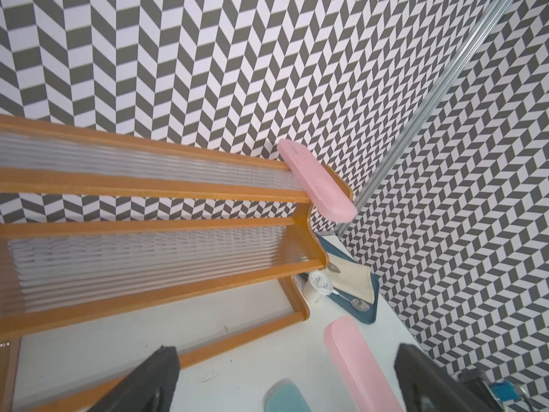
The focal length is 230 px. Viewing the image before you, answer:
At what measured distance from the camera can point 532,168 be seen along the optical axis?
553 millimetres

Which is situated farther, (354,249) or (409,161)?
(354,249)

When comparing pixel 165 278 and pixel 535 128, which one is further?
pixel 535 128

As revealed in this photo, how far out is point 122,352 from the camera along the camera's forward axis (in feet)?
1.169

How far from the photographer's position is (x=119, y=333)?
0.373m

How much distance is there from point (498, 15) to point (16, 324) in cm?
105.2

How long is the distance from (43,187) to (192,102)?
0.280m

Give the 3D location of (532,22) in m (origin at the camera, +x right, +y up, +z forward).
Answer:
(0.598, 0.400, 0.560)

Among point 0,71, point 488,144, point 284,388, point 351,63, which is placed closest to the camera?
point 0,71

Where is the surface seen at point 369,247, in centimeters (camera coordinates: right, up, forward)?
(36.6, -15.3, 87.8)

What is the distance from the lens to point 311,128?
0.592 meters

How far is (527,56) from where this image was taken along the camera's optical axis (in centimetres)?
56.3

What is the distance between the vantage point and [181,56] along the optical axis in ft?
1.227

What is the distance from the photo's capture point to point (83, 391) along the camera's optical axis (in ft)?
0.970

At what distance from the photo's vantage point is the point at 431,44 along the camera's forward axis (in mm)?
608

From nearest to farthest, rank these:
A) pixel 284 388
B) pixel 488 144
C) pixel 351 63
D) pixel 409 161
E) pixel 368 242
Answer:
pixel 284 388, pixel 351 63, pixel 488 144, pixel 409 161, pixel 368 242

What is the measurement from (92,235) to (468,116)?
2.941 feet

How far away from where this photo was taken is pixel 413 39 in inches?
22.56

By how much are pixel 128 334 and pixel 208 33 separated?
1.563 feet

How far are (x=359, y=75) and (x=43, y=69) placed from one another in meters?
0.573

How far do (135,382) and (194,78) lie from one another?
1.401ft

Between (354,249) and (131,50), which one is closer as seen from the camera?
(131,50)

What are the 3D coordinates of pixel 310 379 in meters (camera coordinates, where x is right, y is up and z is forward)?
(0.073, -0.336, 0.455)
